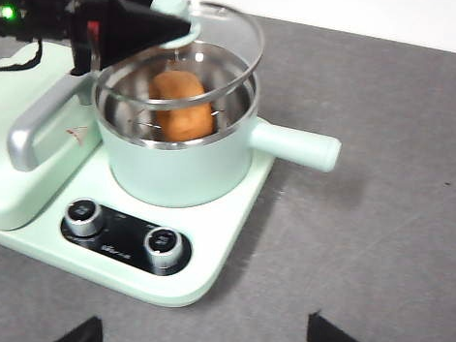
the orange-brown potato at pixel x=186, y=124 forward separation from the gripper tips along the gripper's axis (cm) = 30.5
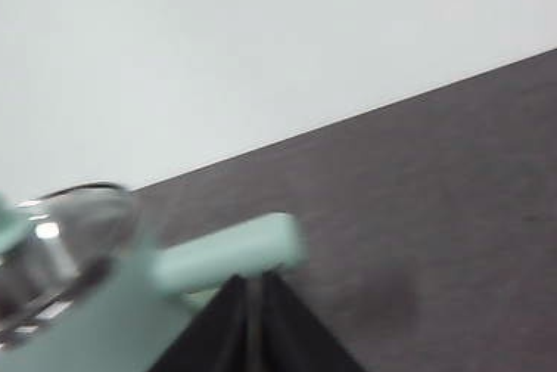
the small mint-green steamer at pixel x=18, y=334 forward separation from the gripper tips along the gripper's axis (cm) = 15.3
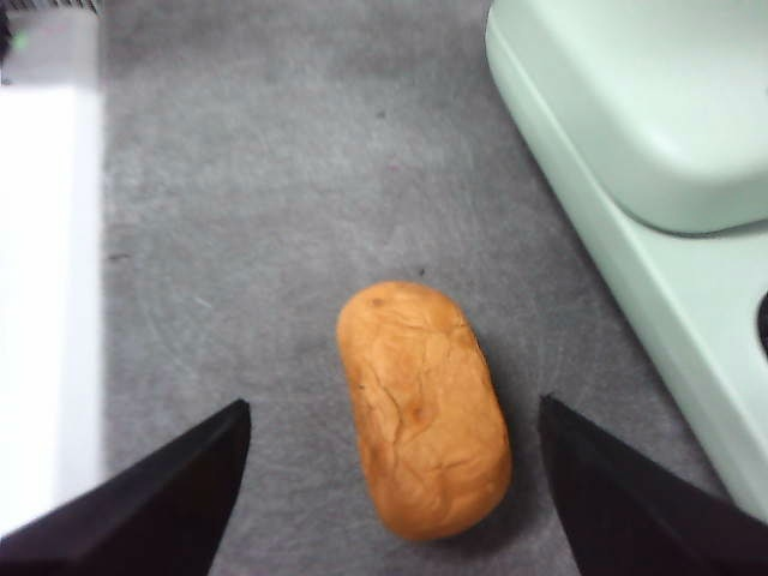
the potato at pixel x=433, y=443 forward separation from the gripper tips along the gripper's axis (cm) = 3.2
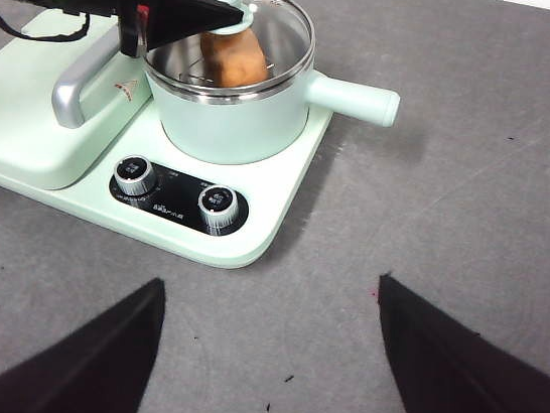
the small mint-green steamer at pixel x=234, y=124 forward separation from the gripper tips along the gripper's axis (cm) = 27.4
